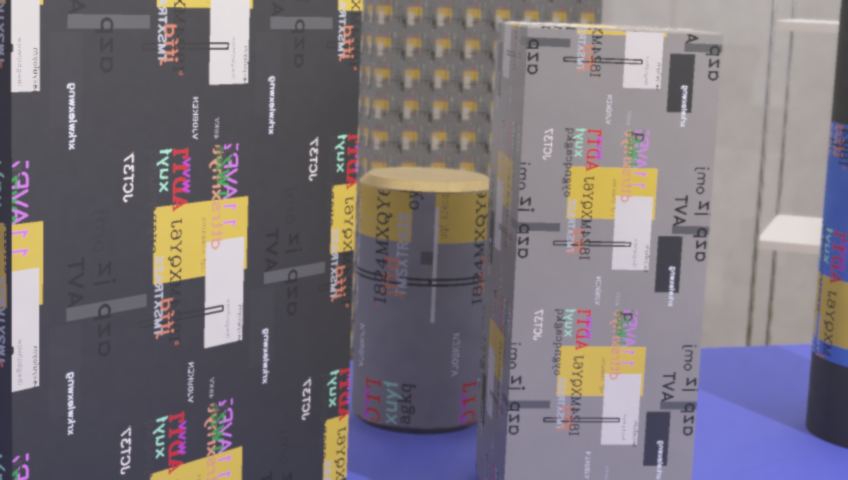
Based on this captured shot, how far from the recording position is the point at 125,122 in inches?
20.66

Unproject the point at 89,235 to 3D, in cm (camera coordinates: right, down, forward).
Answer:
(-11.2, -0.2, 51.8)

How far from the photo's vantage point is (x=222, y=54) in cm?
55.8

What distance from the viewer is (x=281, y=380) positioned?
0.608 m

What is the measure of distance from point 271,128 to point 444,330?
0.608 feet

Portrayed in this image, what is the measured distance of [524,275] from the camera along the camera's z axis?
23.90 inches

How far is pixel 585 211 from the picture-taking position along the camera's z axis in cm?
60.6

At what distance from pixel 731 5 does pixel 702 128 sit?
323.1cm

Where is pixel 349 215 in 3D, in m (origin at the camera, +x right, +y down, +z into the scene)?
(-0.030, -0.010, 0.628)

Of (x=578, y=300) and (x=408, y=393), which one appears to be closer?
(x=578, y=300)

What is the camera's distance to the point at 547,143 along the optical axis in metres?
0.599

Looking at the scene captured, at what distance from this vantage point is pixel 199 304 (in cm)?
56.5

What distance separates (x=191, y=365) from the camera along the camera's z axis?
566 mm

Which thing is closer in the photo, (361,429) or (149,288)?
(149,288)

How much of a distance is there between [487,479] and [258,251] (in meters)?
0.151

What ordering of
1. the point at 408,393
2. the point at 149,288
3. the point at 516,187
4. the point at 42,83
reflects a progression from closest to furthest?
the point at 42,83 < the point at 149,288 < the point at 516,187 < the point at 408,393

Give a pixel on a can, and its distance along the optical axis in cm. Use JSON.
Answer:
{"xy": [419, 299], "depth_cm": 73.1}

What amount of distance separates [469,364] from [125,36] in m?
0.287
